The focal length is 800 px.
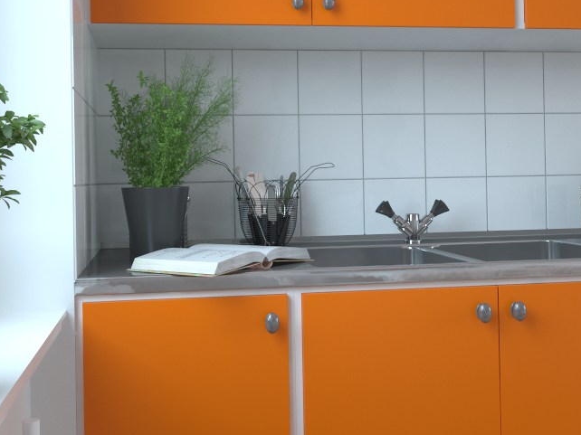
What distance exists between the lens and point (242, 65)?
223 centimetres

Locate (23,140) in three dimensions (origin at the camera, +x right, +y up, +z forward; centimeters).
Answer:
(-33, 9, 97)

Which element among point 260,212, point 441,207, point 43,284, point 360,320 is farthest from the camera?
point 441,207

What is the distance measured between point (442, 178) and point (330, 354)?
90cm

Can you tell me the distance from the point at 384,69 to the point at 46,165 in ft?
3.69

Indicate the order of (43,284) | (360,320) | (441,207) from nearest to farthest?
1. (43,284)
2. (360,320)
3. (441,207)

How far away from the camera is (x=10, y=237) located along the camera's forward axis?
59.5 inches

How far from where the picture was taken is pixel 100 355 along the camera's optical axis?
1.55 metres

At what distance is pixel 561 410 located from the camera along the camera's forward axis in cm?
171

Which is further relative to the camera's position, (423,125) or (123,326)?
(423,125)

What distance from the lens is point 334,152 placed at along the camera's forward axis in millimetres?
2290

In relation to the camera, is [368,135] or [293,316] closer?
[293,316]

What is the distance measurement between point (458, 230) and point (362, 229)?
0.95 ft

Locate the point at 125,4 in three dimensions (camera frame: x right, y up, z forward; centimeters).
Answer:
(-38, 49, 183)

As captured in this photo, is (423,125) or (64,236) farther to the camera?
(423,125)

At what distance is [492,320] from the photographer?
1676 mm

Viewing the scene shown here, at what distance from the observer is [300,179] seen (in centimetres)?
228

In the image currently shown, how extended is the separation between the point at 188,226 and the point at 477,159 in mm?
866

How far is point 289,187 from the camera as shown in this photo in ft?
7.20

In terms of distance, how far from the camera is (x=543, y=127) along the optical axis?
239cm

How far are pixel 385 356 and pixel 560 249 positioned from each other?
0.78m

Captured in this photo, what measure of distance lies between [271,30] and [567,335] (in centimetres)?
98

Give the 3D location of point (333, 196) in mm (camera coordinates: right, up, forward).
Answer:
(123, 60, 2295)
